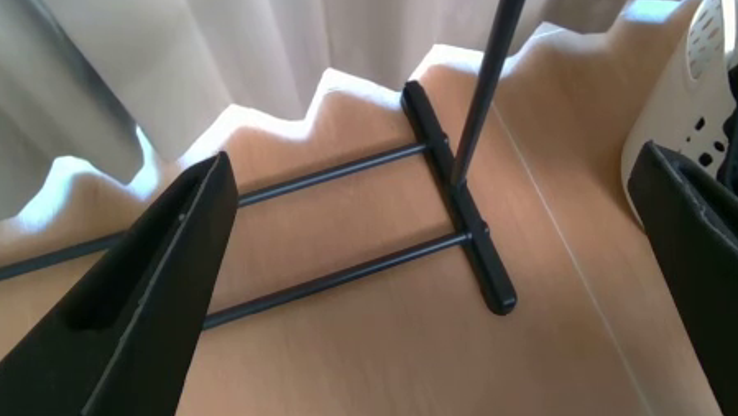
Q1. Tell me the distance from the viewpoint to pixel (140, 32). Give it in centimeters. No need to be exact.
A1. Approximately 63 cm.

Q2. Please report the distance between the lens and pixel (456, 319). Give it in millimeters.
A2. 755 mm from the camera.

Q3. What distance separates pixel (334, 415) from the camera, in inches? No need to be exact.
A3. Approximately 28 in.

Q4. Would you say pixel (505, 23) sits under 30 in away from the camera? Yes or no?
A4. Yes

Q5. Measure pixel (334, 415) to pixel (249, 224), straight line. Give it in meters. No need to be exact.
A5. Approximately 0.30 m.

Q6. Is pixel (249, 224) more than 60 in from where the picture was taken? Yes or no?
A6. No

